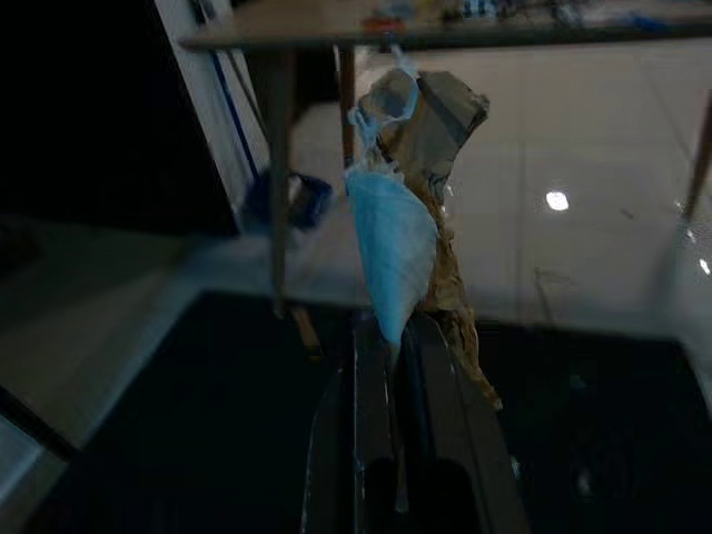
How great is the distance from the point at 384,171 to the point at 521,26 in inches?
24.73

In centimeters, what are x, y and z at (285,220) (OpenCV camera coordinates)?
(-15.0, -8.4, 95.5)

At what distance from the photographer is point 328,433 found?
75 mm

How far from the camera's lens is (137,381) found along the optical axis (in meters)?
1.027

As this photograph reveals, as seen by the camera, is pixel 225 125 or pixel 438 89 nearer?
pixel 438 89

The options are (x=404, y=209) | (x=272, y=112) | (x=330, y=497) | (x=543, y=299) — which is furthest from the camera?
(x=543, y=299)

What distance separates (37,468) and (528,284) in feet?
3.952

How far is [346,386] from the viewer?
83 millimetres

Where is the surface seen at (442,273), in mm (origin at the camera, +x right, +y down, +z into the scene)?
(22, 3, 114)

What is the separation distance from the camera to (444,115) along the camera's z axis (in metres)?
0.126

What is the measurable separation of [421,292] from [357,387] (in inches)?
1.21

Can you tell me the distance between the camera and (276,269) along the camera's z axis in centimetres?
102.4

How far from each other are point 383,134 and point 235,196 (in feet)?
4.542

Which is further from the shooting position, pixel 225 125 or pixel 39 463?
pixel 225 125

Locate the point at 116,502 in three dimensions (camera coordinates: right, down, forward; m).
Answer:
(-0.450, 0.455, 0.839)

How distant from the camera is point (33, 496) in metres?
0.874

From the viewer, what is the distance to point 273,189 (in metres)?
0.911

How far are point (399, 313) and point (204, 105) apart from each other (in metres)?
1.323

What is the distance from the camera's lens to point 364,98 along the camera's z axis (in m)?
0.126

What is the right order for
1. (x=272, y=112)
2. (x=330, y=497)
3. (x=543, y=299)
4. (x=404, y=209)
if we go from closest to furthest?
(x=330, y=497), (x=404, y=209), (x=272, y=112), (x=543, y=299)

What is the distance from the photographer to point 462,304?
0.381 ft

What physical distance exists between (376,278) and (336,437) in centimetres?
3.6

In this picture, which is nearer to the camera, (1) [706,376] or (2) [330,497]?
(2) [330,497]
